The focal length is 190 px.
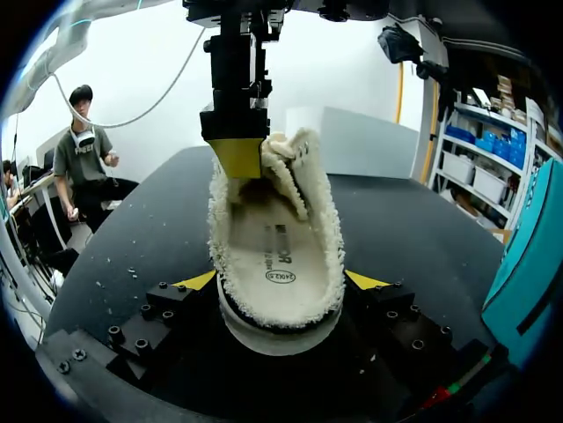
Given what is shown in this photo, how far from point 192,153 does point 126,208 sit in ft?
1.20

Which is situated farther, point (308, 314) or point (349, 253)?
point (349, 253)

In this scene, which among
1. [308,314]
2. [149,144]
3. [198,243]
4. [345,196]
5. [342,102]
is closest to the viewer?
[308,314]

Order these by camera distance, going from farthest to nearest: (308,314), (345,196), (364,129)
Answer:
(364,129) → (345,196) → (308,314)

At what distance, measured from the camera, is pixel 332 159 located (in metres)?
0.37

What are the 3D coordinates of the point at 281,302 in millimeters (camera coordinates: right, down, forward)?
(-1, 46, 83)

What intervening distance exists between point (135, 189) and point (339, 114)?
1.385 feet

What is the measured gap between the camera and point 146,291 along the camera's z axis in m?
0.10

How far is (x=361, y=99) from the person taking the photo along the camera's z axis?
1422 millimetres

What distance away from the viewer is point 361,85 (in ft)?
4.44

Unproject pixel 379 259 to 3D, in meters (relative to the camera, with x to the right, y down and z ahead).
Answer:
(0.094, 0.049, 0.157)

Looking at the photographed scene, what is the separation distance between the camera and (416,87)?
132.2 cm

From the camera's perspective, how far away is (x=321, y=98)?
54.82 inches

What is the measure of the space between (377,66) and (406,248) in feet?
6.48

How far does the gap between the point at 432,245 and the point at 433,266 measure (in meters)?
0.05

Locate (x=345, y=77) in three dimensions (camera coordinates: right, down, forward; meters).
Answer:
(0.571, -1.186, 1.309)

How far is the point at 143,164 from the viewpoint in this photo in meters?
1.25

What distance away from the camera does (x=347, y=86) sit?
135.3cm

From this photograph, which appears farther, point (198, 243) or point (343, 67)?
point (343, 67)

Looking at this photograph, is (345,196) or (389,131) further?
(389,131)

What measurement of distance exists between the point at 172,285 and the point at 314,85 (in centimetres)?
169.7

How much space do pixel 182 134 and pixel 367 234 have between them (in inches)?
58.79

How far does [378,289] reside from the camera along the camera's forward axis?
8.0 cm
